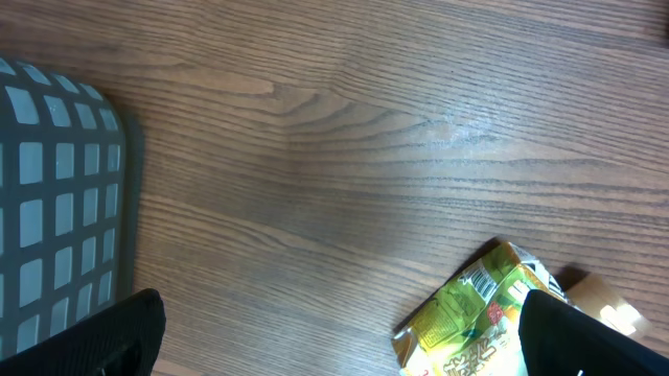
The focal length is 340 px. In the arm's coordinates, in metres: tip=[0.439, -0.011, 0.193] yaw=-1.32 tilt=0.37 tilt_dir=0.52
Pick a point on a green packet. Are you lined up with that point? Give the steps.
Green packet: at (456, 341)
Where the gripper would land: (358, 205)
Offset right in the image ≈ 0.078 m
Offset up in the image ≈ -0.097 m
Image right, in the arm's axes = (cos(yaw), sin(yaw)) = (cos(-1.32), sin(-1.32)) = (0.248, -0.969)
Image up, in the arm's axes = (-sin(yaw), cos(yaw)) = (0.969, 0.248)
Move = offset right × image right + offset up × image up = 0.078 × (0.248, -0.969) + (-0.097) × (0.969, 0.248) = (-0.075, -0.100) m
New position = tip + move = (0.439, -0.011) + (-0.075, -0.100) = (0.364, -0.111) m
Distance to move = √((-0.075)² + (-0.100)²) = 0.125 m
Lined up (within 0.02 m)? 0.125 ≥ 0.02, so no
